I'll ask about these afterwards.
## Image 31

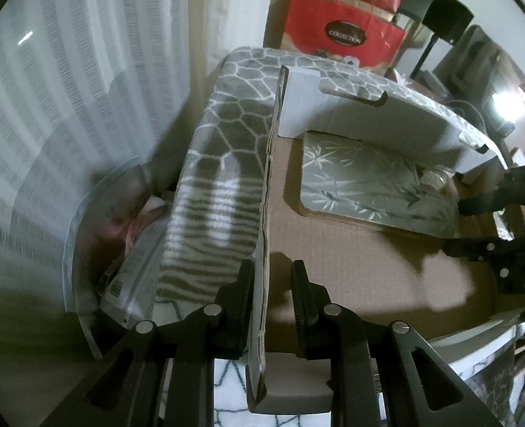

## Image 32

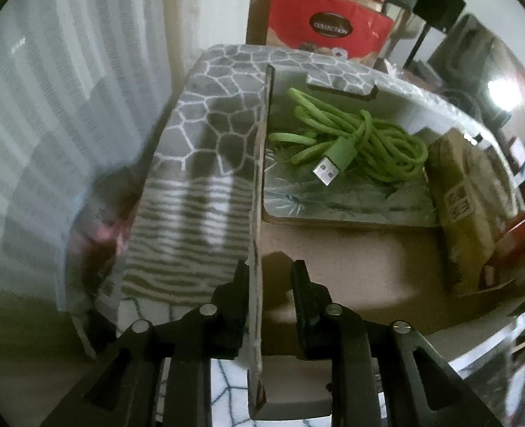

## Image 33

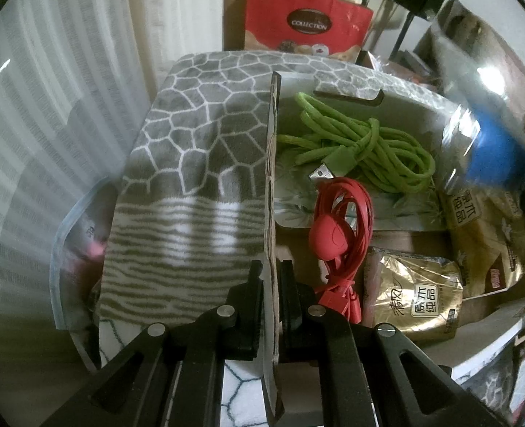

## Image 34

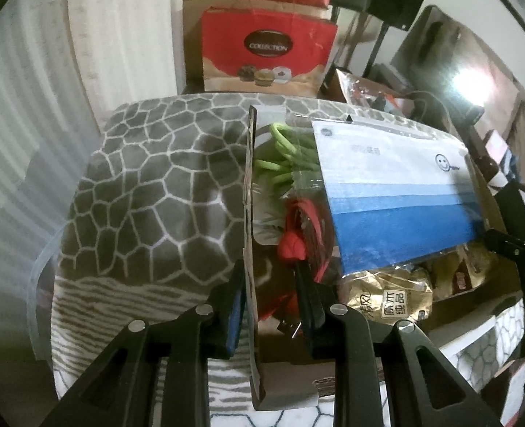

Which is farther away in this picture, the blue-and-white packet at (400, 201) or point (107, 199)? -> Point (107, 199)
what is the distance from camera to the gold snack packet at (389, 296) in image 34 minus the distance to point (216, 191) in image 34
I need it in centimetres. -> -6.6 cm
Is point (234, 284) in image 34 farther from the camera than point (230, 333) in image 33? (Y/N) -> Y
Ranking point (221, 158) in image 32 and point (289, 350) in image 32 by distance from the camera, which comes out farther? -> Point (221, 158) in image 32
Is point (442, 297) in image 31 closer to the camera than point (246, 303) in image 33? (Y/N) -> N
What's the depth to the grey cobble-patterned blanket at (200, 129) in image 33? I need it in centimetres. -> 18.0 cm
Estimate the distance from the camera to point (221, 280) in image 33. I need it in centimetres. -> 13.4 cm
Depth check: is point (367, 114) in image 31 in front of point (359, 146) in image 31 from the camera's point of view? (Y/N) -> Y
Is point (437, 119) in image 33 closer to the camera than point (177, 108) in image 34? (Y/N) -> Y
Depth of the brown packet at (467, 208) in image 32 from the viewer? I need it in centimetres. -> 11.6 cm
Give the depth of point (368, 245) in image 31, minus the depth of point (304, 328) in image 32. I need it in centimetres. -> 7.0 cm
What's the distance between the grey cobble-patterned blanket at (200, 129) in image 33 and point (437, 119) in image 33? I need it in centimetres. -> 23.6 cm
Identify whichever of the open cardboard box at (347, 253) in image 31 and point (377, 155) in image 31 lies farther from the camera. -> Point (377, 155) in image 31
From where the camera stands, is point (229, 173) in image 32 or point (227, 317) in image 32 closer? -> Point (227, 317) in image 32
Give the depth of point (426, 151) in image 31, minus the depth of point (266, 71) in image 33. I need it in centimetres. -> -6.1 cm
